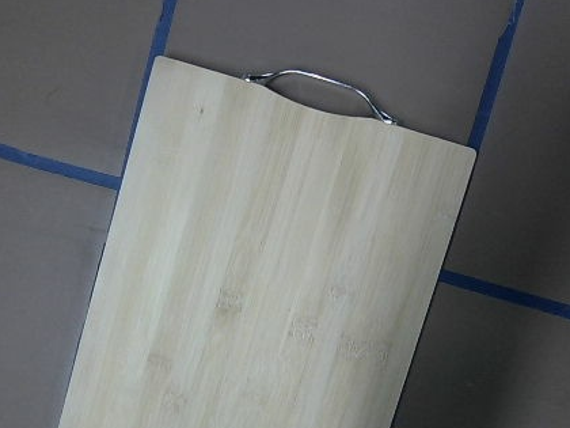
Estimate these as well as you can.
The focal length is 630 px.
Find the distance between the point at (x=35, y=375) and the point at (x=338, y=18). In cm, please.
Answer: about 35.4 cm
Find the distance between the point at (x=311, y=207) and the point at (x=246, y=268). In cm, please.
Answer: about 6.6 cm
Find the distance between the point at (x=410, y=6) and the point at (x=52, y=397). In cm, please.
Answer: about 39.9 cm
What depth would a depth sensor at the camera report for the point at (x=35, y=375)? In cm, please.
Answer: about 49.5 cm
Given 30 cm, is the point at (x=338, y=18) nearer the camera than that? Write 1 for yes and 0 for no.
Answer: 0
